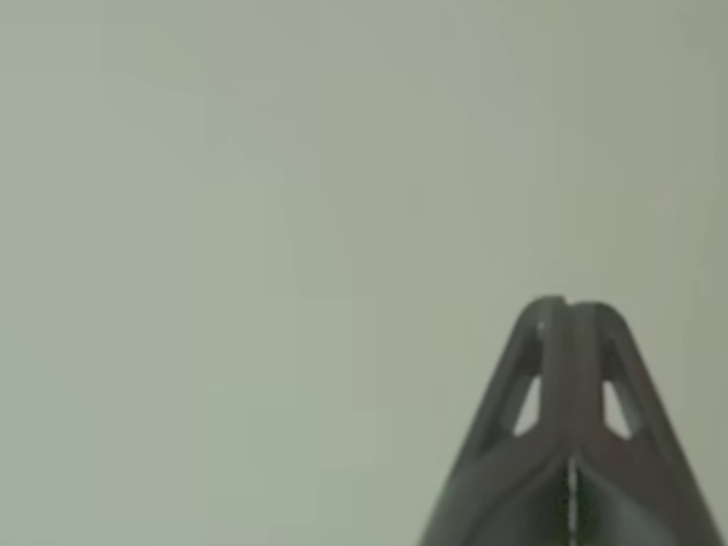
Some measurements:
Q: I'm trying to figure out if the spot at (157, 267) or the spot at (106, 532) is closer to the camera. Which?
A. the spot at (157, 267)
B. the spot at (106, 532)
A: A
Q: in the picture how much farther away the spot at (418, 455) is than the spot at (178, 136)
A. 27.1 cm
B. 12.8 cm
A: B
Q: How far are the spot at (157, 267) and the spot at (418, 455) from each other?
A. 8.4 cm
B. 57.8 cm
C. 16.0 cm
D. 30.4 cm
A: D
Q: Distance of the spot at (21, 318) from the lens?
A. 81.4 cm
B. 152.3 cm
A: A
